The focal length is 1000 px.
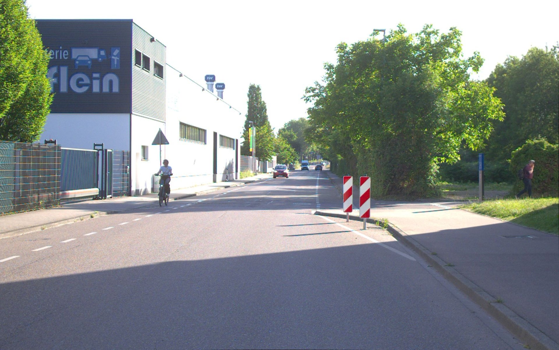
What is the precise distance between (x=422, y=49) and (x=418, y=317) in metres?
39.5

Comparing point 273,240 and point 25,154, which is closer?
point 273,240

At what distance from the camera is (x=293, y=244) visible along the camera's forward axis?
1968 centimetres

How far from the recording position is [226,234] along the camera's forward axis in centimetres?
2177

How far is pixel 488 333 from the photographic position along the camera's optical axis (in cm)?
941

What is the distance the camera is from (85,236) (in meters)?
21.5

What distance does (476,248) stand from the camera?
18.2 m

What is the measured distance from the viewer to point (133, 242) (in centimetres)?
1966

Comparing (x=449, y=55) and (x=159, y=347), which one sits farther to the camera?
(x=449, y=55)

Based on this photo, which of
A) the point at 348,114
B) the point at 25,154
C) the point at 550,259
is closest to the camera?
the point at 550,259

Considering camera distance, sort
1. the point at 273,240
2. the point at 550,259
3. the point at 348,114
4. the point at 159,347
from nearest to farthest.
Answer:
the point at 159,347 → the point at 550,259 → the point at 273,240 → the point at 348,114

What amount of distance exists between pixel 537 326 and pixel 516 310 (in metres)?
1.15

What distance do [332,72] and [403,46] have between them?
165 inches

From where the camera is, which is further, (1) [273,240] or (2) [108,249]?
(1) [273,240]

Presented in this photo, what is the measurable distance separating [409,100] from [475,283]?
33846mm

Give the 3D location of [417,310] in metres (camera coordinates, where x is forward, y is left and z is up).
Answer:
(10.88, -1.52, -1.50)

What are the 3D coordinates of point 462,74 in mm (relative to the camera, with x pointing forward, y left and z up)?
(50539, -9344, 4856)

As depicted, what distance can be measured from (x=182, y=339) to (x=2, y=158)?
63.9 ft

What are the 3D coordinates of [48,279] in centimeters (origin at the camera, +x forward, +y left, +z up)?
(1341, 308, -144)

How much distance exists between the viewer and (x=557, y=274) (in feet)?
44.5

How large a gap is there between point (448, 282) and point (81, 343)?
256 inches

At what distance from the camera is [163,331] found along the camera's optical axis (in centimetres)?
936

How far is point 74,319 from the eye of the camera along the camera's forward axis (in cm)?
993
